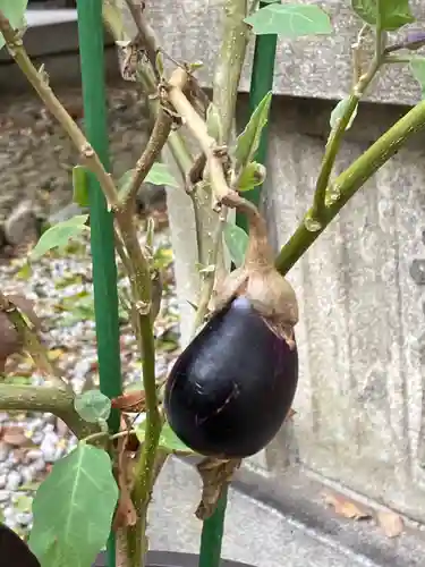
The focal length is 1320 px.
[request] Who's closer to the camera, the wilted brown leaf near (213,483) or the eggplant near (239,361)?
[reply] the eggplant
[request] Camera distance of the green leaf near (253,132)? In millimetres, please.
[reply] around 622 millimetres
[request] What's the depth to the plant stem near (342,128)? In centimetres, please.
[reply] around 64.5 centimetres
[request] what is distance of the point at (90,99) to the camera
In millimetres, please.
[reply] around 738 millimetres
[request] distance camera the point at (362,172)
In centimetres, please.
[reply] around 65.5 centimetres
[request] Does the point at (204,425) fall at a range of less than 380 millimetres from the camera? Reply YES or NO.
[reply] NO
